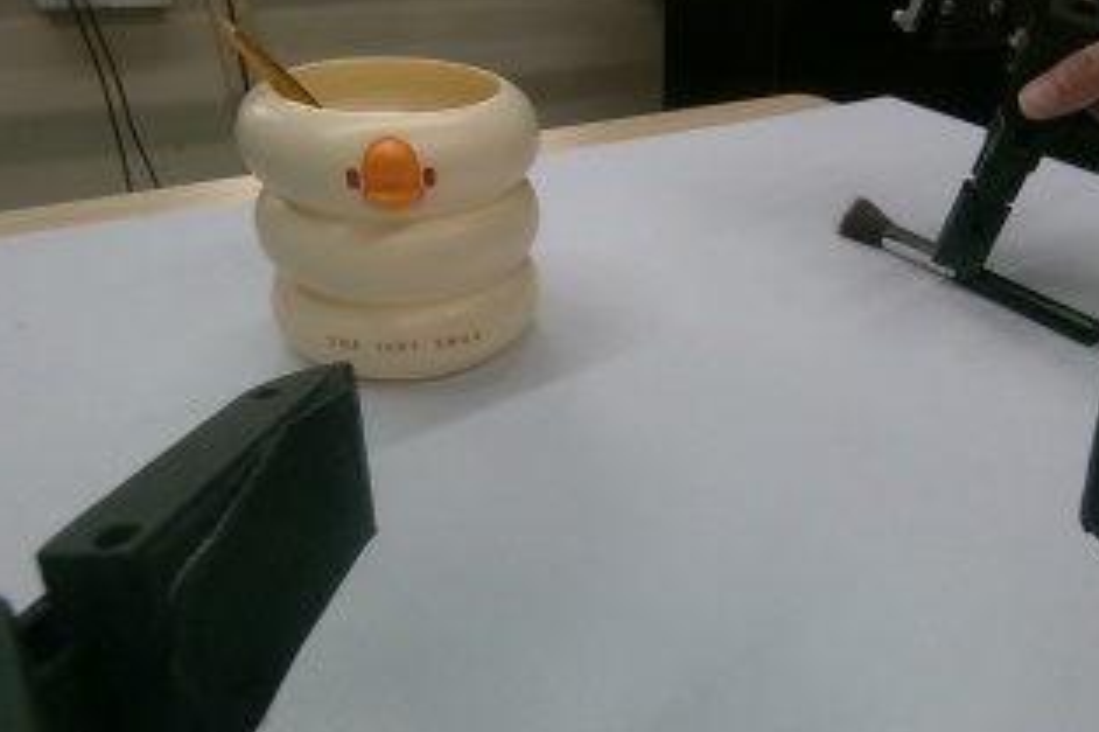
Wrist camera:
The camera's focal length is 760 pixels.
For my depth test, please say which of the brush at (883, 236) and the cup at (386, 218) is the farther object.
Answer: the brush
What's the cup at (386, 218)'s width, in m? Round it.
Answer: 0.10 meters
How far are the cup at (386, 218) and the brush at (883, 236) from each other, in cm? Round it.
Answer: 27 centimeters
